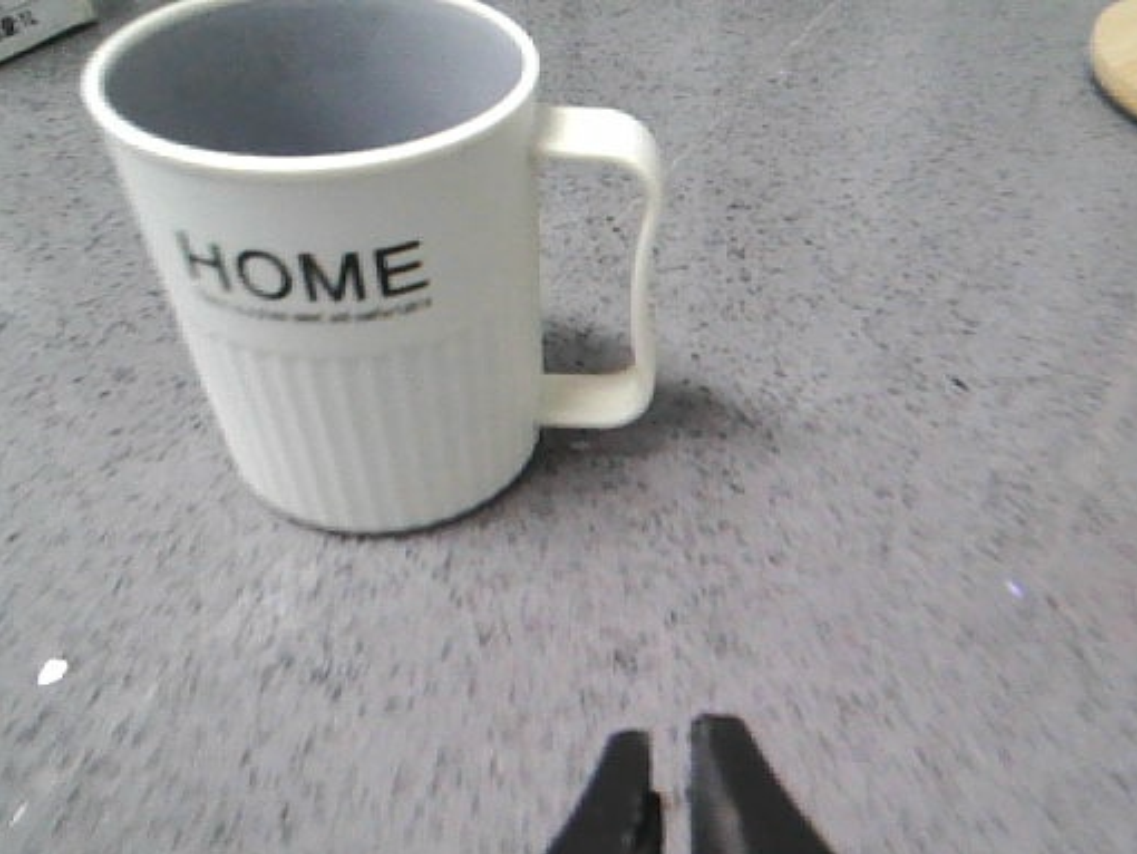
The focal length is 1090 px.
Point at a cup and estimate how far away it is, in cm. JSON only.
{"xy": [275, 190], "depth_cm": 17.1}
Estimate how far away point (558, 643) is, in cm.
23.6
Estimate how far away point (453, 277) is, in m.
0.197
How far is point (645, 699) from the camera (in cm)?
22.6
